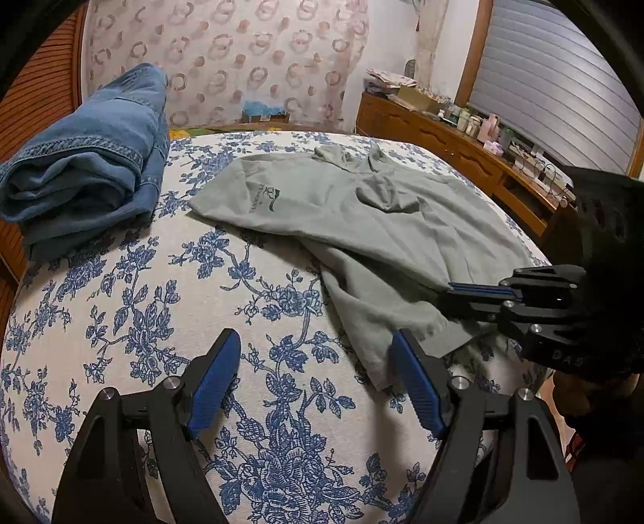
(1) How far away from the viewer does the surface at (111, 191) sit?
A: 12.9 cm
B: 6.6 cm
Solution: A
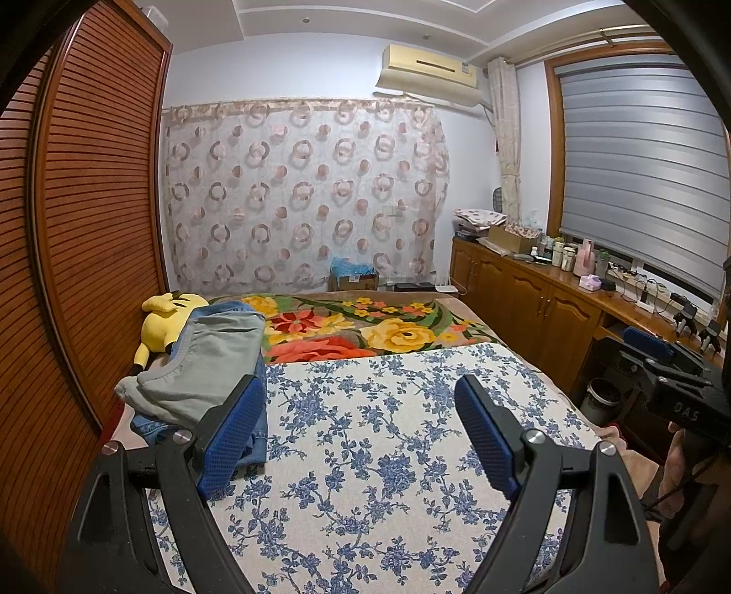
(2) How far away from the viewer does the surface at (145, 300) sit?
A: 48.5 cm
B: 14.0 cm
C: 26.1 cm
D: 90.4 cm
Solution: D
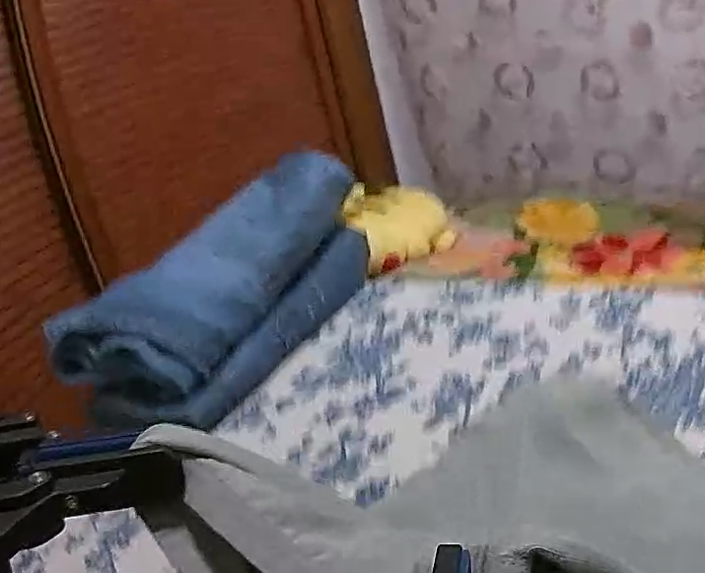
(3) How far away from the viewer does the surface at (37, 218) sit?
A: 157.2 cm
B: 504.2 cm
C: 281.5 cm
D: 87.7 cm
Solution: D
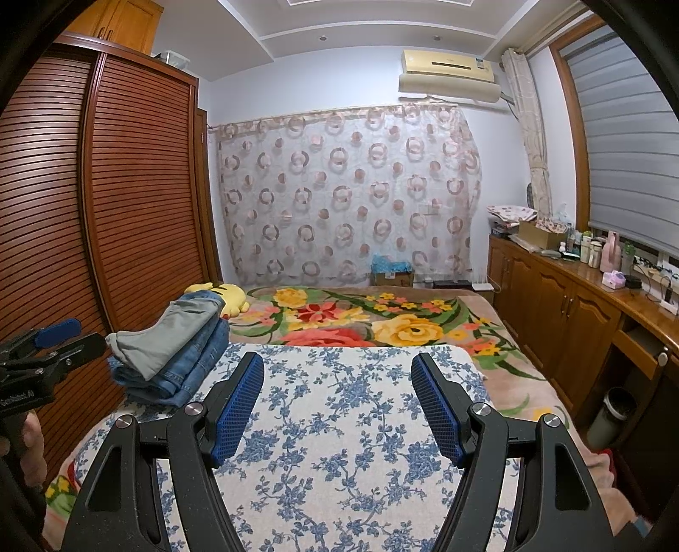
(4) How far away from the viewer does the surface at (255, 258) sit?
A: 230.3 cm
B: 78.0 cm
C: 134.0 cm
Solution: A
